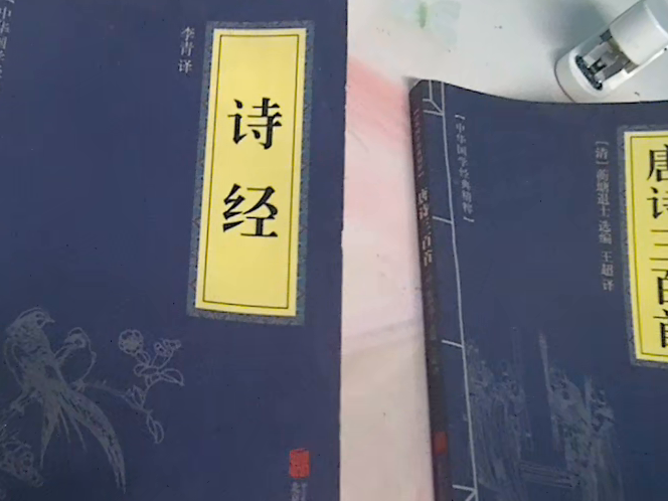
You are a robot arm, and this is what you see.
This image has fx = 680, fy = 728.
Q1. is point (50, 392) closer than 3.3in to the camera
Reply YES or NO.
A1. NO

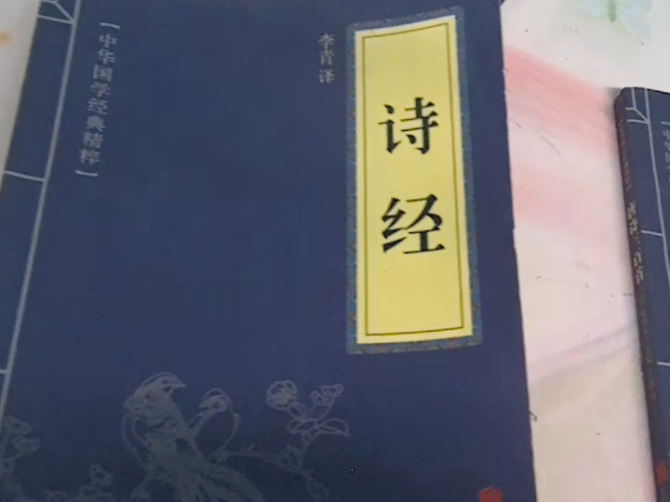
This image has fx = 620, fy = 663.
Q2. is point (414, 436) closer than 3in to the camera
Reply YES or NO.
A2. NO

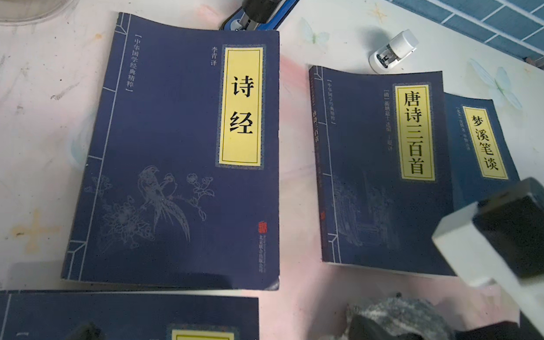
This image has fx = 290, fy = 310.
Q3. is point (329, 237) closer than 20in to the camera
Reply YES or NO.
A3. YES

